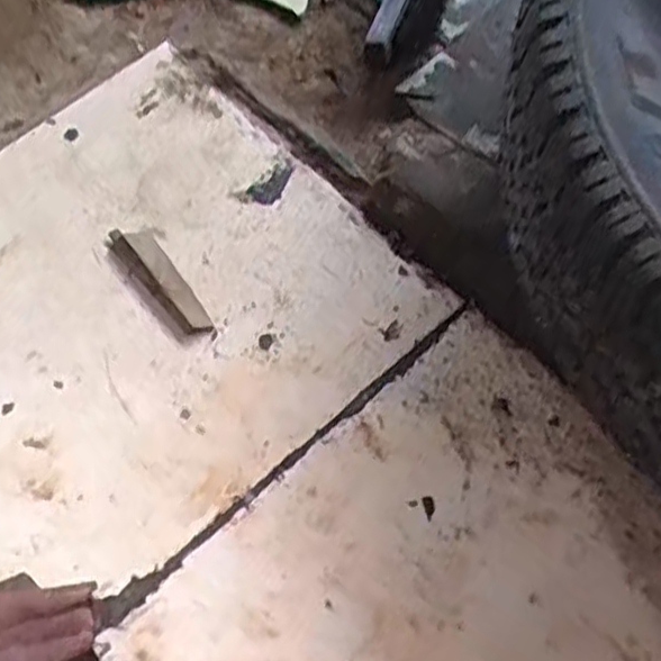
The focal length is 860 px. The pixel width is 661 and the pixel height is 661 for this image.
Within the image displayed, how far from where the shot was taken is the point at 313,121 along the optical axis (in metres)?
0.754

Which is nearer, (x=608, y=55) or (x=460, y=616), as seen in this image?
(x=608, y=55)

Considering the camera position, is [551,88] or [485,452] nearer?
[551,88]

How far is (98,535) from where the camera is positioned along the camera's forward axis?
608 mm

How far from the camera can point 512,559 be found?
1.878ft

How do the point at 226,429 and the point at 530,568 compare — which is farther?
the point at 226,429

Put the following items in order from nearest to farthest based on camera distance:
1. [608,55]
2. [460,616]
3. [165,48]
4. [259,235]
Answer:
[608,55], [460,616], [259,235], [165,48]

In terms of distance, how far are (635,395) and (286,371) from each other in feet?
0.893

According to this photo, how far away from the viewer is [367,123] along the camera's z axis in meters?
0.737

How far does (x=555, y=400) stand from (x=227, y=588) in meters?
0.265

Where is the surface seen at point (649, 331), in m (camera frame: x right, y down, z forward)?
(0.165, 0.000, 0.439)

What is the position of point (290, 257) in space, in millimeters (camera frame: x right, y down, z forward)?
(-32, -59, 693)

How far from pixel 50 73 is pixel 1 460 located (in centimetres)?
38.0

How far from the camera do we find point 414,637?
55.5cm

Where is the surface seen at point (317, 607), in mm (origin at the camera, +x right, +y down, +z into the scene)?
(-8, 182, 568)

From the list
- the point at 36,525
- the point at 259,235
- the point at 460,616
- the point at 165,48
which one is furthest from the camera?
the point at 165,48

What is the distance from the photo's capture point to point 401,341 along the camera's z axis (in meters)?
0.647

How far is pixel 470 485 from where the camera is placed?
23.46 inches

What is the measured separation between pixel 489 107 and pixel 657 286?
306mm

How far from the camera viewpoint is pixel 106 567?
0.597m

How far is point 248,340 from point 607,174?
30.9 cm

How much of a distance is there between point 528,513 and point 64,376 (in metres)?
0.360

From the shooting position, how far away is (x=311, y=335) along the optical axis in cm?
65.7
